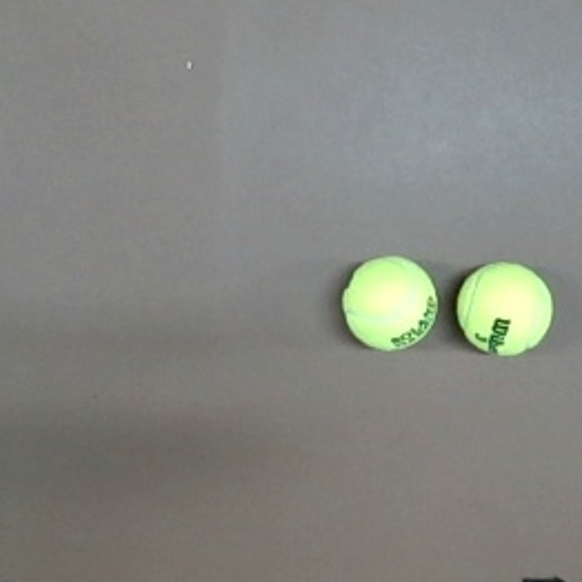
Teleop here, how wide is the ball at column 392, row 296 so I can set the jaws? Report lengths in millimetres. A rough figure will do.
65

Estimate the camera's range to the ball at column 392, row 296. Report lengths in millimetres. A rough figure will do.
591

